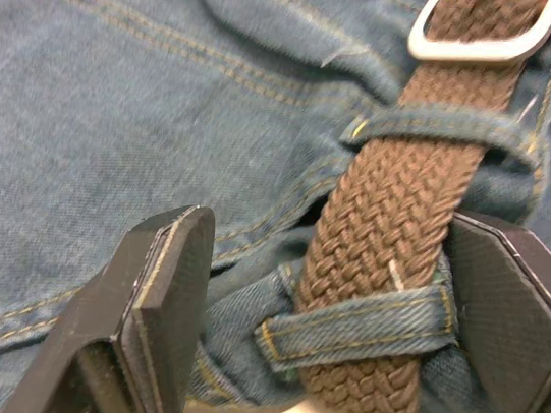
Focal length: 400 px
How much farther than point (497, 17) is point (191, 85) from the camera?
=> 3.4 cm
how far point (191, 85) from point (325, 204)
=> 6.3 cm
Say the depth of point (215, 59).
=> 13.8 cm
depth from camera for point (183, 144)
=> 12.7 cm
